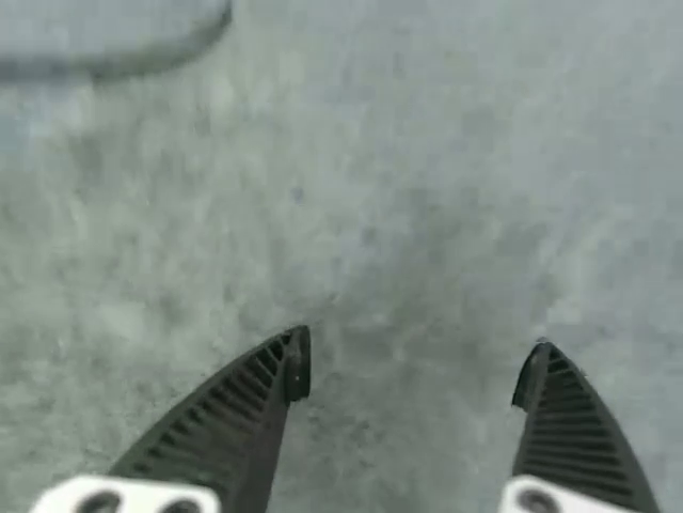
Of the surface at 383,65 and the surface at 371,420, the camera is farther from the surface at 383,65.
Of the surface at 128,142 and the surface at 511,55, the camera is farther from the surface at 511,55.
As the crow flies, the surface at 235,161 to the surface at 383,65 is 9.1cm.
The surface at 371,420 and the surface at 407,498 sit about 2.8cm from each other.
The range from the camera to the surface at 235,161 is 18.8cm.
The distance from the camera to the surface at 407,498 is 16.7cm.
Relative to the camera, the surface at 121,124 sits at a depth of 17.9cm.
